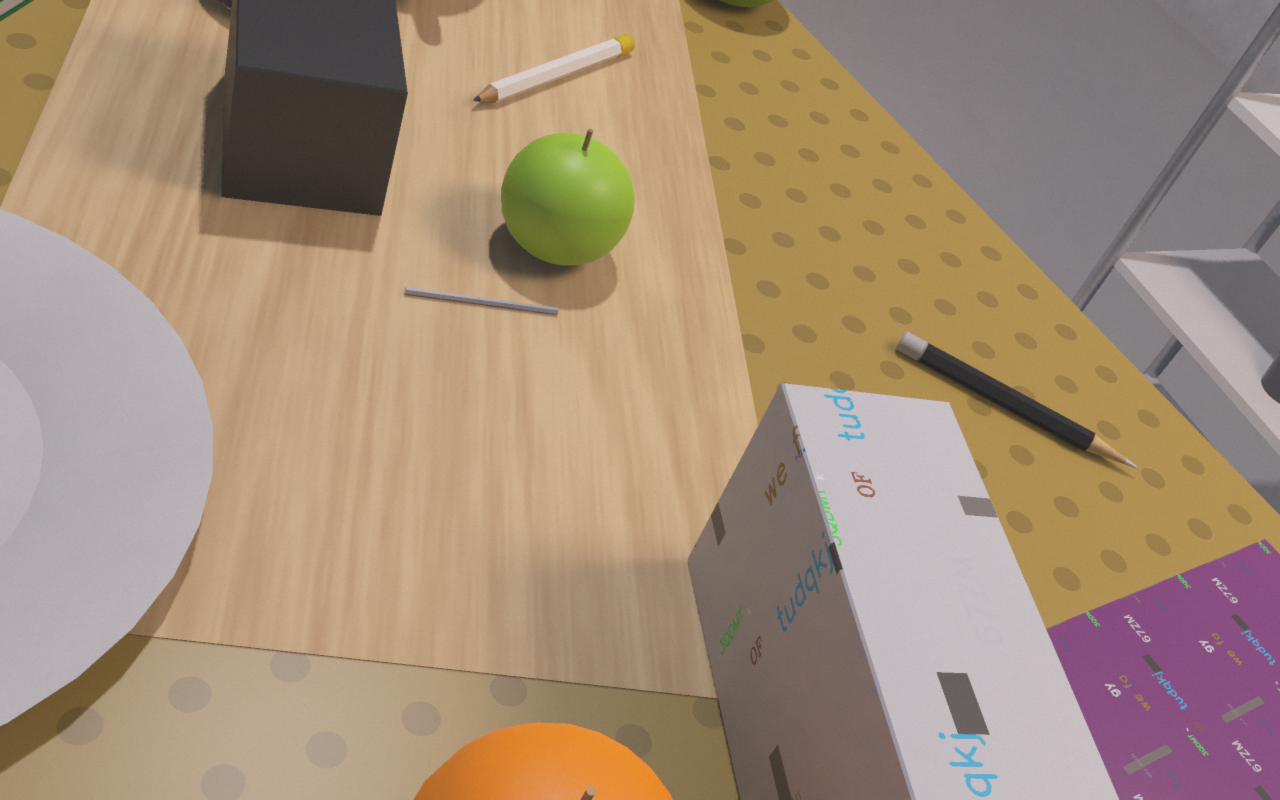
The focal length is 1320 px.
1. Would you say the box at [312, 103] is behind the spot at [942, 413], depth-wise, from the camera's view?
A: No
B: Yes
B
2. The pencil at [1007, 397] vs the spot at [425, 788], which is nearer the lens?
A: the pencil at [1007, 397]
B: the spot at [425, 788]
B
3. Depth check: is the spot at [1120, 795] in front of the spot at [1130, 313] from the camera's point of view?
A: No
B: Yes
B
